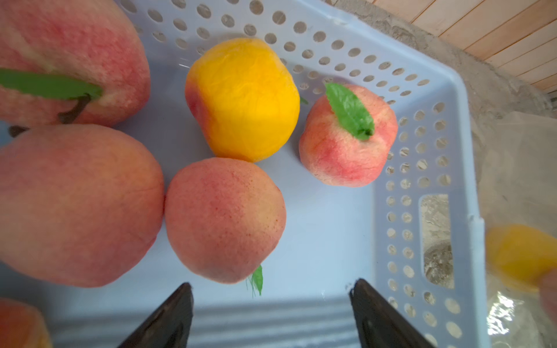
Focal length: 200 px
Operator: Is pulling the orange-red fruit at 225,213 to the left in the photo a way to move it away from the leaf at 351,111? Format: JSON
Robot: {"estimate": "yes"}
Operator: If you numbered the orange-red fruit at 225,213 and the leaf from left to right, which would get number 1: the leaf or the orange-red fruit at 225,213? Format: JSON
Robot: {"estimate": "the orange-red fruit"}
